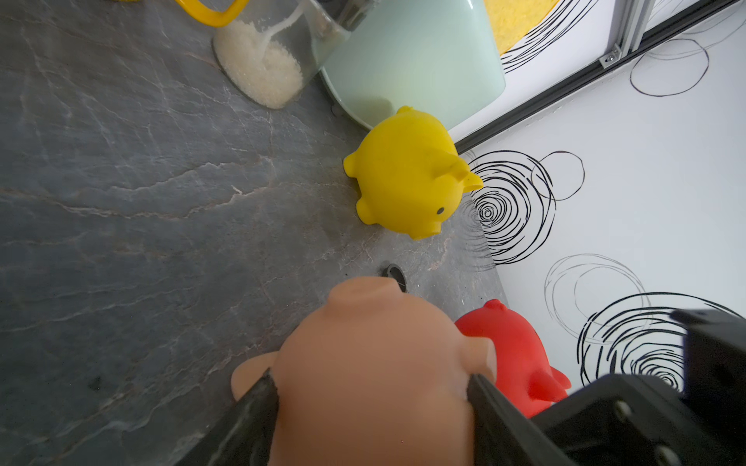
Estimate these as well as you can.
**Question:** width of the yellow piggy bank at (403, 176) in centimeters?
**Answer:** About 10.9 cm

**Question:** Using depth, how far is the red piggy bank at (511, 351) from the yellow piggy bank at (403, 176) in centimeters?
**Answer:** About 19.4 cm

**Question:** From where this photo was taken, how far away is the red piggy bank at (511, 351) in centimeters?
**Answer:** About 25.9 cm

